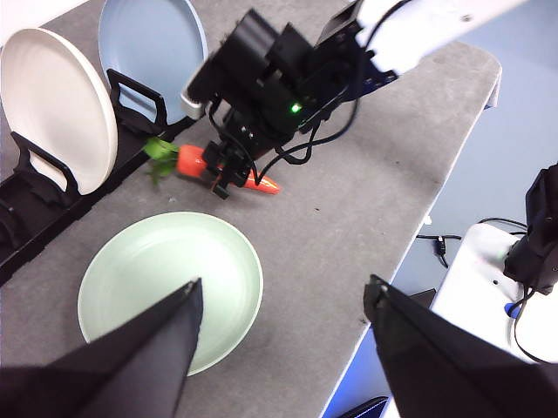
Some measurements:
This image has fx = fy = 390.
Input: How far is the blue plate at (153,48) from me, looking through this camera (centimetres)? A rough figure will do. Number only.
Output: 57
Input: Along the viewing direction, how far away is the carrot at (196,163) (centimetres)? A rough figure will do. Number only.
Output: 53
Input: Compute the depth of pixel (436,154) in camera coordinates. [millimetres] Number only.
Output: 605
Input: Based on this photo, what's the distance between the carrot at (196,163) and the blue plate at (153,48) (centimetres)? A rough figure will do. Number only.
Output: 19
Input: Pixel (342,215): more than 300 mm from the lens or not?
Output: Yes.
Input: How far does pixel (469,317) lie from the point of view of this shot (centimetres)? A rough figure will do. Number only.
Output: 45
